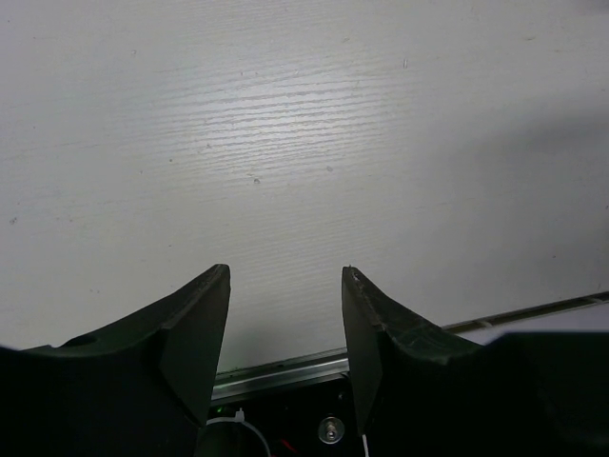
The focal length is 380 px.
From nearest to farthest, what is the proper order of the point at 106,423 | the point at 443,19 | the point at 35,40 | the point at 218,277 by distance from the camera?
the point at 106,423 → the point at 218,277 → the point at 35,40 → the point at 443,19

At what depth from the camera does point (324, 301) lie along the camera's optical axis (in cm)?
27.9

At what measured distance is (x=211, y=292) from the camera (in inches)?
4.70

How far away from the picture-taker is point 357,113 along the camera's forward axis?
27.7 cm

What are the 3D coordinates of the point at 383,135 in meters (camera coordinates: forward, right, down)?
(0.280, 0.065, -0.072)

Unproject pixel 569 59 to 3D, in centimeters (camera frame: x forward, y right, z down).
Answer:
(29.2, 21.5, -13.6)

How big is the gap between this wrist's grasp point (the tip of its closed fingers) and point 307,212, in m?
0.131

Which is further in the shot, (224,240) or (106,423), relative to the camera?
(224,240)

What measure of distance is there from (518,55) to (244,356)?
31.2 cm

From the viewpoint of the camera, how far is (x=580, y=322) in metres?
0.297

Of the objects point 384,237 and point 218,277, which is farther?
point 384,237

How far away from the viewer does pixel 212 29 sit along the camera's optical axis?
266 millimetres

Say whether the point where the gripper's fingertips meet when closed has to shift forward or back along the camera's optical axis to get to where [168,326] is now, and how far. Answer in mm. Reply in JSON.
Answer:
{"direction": "back", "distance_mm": 64}

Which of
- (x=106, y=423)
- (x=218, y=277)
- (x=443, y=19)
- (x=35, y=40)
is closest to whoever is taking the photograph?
(x=106, y=423)

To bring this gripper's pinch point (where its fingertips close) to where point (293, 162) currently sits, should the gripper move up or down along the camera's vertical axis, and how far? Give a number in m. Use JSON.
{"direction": "up", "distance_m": 0.068}

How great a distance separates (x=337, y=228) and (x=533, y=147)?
0.555 feet

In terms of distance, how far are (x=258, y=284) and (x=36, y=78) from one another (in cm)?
21.1

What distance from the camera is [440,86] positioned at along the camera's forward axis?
11.13 inches

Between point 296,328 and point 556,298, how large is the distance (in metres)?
0.210

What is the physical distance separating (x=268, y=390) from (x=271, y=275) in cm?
8.4

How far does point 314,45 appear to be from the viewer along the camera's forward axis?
0.273 m

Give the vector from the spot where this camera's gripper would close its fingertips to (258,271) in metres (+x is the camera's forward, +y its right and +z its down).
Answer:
(0.124, -0.023, 0.012)

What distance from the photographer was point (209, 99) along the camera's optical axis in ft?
0.877

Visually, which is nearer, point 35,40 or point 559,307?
point 35,40

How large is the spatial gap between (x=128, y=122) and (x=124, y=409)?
9.62 inches

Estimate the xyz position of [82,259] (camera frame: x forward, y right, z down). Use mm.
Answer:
(262, -152, 19)

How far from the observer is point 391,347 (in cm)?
7.0
